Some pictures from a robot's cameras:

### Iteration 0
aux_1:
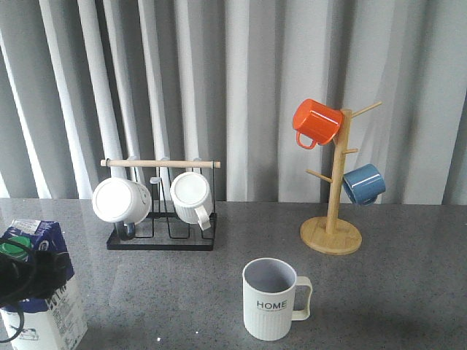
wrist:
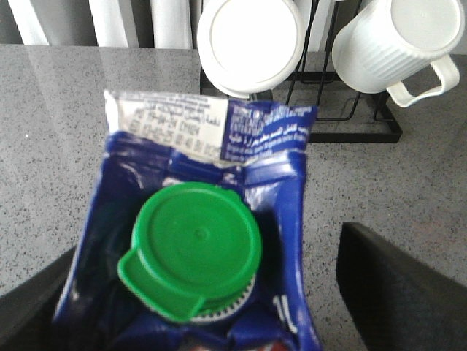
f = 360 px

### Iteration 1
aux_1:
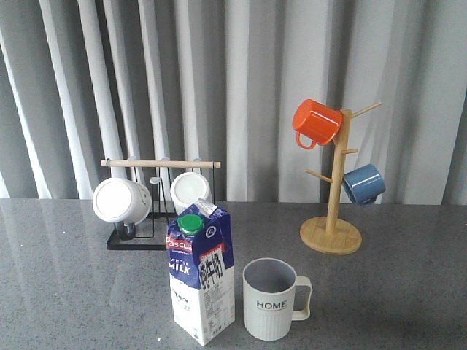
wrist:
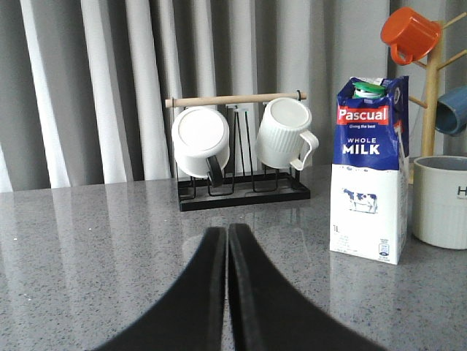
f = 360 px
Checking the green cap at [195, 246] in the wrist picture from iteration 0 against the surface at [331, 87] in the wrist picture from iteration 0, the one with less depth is the green cap at [195, 246] in the wrist picture from iteration 0.
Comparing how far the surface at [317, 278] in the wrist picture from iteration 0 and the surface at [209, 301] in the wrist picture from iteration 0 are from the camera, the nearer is the surface at [209, 301] in the wrist picture from iteration 0.
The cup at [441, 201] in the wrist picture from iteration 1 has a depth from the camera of 0.419 m.
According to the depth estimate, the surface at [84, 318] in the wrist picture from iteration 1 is 0.335 m from the camera.
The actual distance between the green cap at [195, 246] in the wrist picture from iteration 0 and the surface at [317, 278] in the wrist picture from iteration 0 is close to 0.233 m.
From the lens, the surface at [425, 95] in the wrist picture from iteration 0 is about 0.336 m away.
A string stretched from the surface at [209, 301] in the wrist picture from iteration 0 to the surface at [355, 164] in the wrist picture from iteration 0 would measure 0.337 m.
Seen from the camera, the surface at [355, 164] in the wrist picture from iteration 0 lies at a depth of 0.383 m.
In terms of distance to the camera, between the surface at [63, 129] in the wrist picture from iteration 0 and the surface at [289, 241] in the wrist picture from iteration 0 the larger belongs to the surface at [63, 129] in the wrist picture from iteration 0.
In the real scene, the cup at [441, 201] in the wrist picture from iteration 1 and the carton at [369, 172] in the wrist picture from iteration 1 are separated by 0.099 m, point to point.
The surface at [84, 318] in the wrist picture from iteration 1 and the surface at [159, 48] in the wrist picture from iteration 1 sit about 0.544 m from each other.
